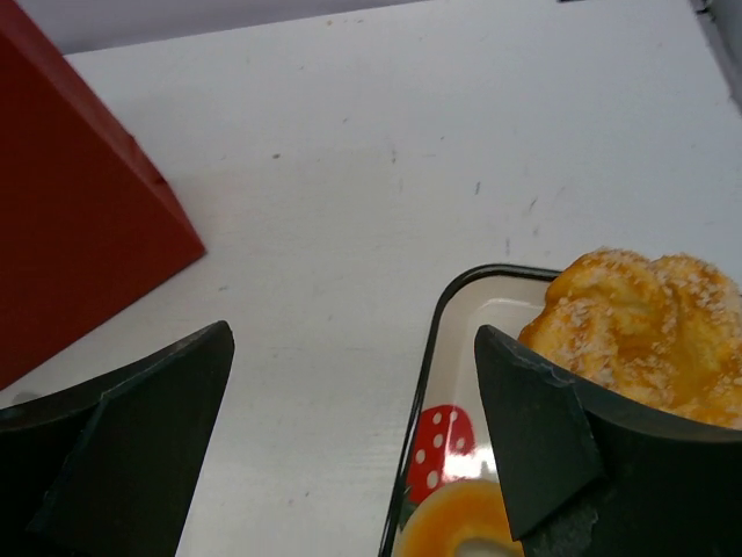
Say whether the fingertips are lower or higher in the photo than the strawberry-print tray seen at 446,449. higher
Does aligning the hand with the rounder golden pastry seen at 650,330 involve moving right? yes
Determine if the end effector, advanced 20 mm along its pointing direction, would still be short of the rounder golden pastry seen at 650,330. yes
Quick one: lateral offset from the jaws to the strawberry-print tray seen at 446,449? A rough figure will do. 5 cm to the right
